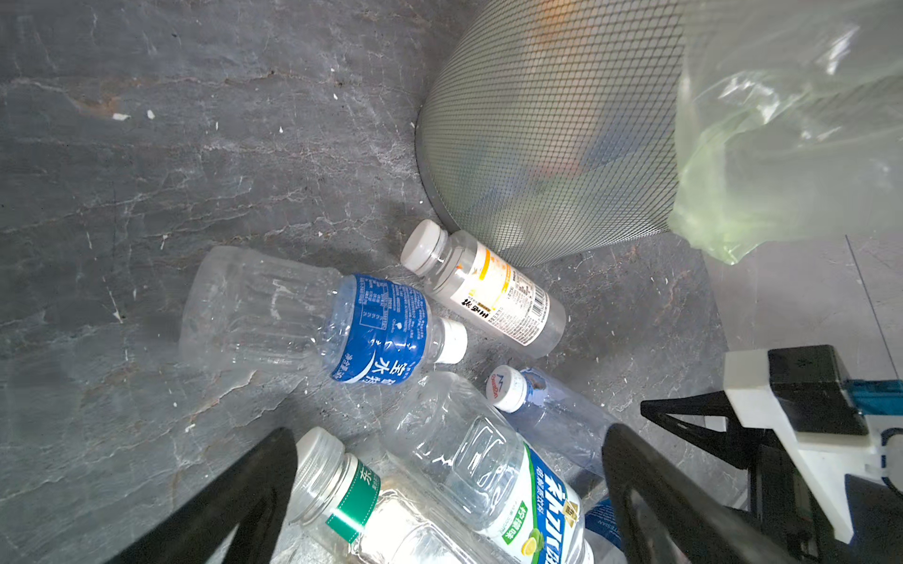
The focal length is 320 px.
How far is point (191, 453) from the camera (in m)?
0.174
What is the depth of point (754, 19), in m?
0.102
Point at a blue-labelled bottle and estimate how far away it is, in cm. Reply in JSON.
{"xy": [280, 316], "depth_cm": 15.8}
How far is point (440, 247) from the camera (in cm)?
23.5
